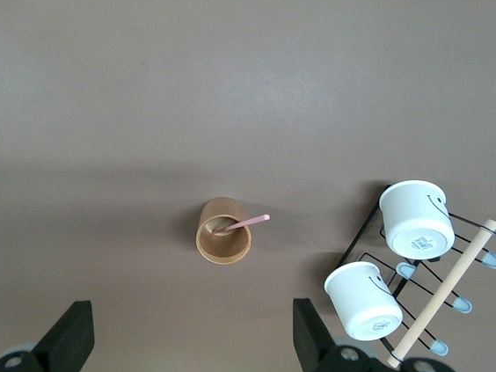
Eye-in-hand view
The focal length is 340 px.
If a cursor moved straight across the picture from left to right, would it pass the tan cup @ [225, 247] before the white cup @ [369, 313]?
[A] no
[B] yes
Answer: B
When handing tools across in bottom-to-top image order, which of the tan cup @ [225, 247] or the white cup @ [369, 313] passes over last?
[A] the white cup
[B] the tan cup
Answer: B
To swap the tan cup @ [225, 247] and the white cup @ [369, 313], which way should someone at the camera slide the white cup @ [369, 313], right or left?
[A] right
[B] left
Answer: B
